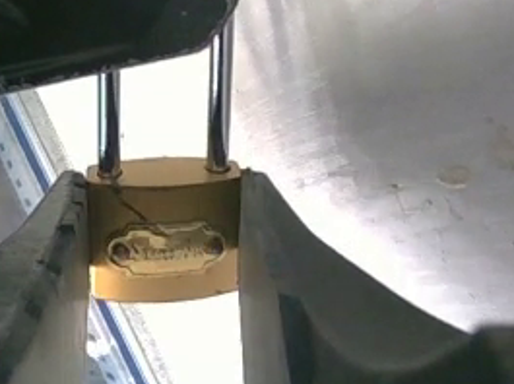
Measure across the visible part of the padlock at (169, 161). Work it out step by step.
True size ≈ 2.5 cm
Opposite edges: (99, 161), (231, 161)
Apparent size = 231 - 99 = 132 px
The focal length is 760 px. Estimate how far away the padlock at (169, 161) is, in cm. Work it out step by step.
Depth = focal length · true size / apparent size = 760 · 2.5 / 132 = 14.4 cm
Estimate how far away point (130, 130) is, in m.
0.226
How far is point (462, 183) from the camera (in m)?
0.119
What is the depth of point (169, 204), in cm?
13.9
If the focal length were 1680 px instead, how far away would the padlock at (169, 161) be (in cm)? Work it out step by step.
Depth = focal length · true size / apparent size = 1680 · 2.5 / 132 = 31.8 cm
